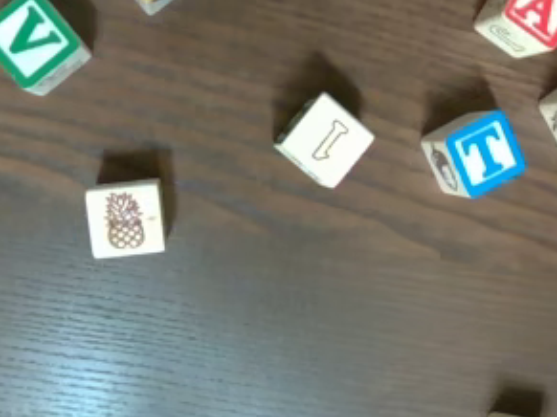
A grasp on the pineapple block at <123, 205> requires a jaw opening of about 3 centimetres.
